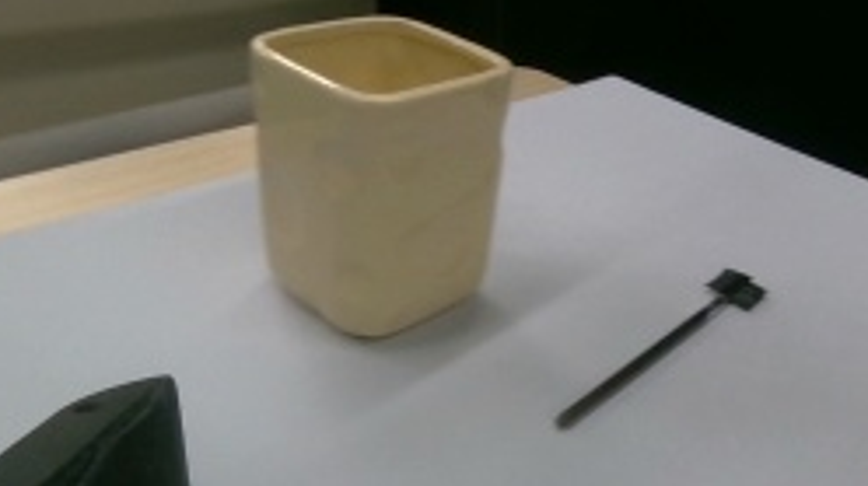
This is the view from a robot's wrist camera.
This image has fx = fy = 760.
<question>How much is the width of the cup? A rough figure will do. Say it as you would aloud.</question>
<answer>Ten centimetres</answer>
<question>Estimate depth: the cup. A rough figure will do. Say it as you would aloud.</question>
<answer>Twenty-seven centimetres</answer>
